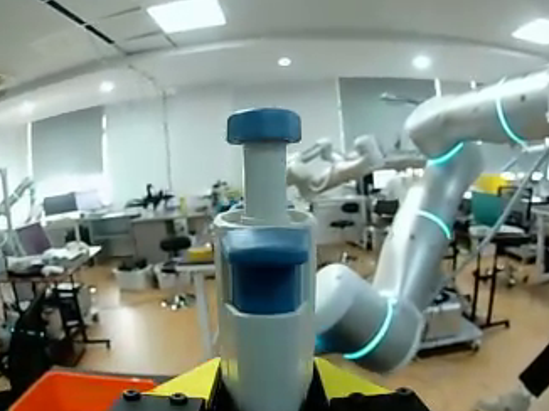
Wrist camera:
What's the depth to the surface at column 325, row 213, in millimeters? 4735 mm.
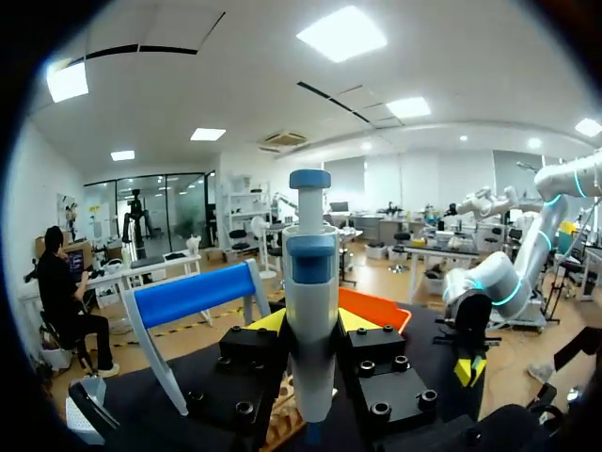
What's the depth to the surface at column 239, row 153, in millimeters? 4647 mm.
